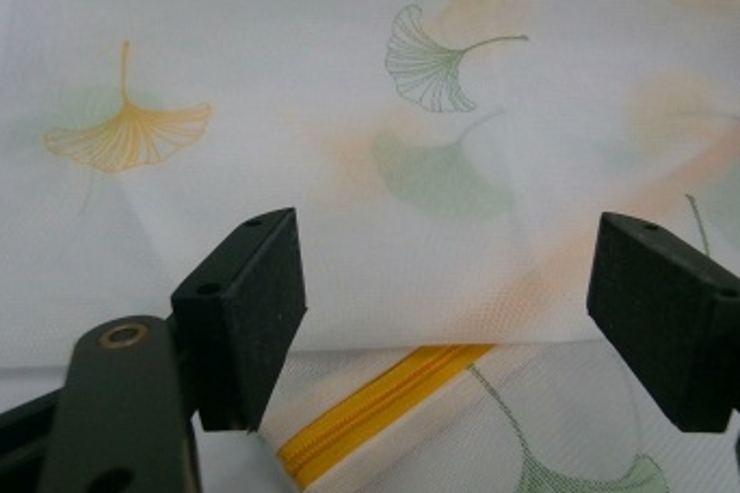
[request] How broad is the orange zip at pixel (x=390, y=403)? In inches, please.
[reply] 0.5 in
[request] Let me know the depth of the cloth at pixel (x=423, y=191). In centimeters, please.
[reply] 16.3 cm
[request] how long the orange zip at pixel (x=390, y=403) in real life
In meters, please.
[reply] 0.055 m
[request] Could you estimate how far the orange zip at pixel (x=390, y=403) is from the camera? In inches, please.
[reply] 4.9 in
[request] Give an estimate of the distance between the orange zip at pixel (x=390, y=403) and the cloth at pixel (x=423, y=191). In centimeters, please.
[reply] 7.3 cm
